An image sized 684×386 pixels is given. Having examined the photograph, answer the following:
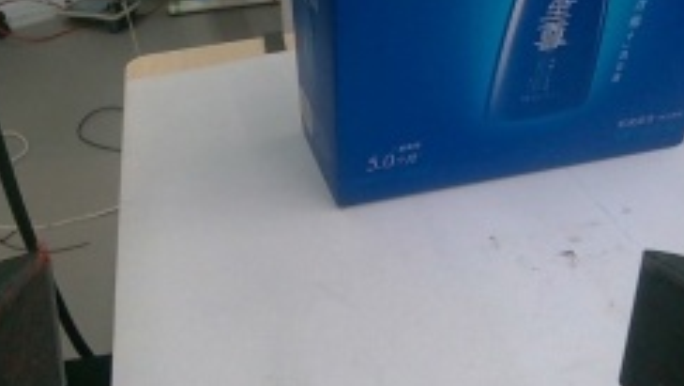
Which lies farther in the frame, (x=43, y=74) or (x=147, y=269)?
(x=43, y=74)

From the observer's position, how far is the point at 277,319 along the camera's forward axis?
1.069 ft

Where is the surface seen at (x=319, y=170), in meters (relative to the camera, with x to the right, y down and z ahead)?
(-0.017, -0.015, 0.435)

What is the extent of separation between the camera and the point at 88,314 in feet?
3.809

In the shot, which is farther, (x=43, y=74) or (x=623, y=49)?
(x=43, y=74)

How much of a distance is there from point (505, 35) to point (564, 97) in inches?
2.49

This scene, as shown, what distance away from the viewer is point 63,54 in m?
2.136

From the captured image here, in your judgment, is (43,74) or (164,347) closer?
(164,347)

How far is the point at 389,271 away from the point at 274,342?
3.10 inches

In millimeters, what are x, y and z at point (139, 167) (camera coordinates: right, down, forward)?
(-150, -19, 445)

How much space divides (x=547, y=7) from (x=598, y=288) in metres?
0.155

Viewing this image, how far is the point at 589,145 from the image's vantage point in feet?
1.368

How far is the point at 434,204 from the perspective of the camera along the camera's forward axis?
1.303 feet

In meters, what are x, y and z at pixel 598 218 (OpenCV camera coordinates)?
(0.151, 0.016, 0.378)

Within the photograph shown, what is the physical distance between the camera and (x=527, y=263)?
35.0 centimetres

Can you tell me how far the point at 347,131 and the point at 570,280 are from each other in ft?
0.487

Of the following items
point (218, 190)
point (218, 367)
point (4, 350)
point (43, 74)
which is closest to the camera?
point (4, 350)

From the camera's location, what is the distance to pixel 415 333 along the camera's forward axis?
313mm

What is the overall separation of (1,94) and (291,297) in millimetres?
1947

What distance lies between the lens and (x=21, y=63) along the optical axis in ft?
6.889

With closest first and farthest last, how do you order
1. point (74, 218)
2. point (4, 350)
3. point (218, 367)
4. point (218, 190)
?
point (4, 350) < point (218, 367) < point (218, 190) < point (74, 218)

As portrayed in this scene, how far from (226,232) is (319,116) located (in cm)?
9.6

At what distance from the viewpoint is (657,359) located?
0.295 ft
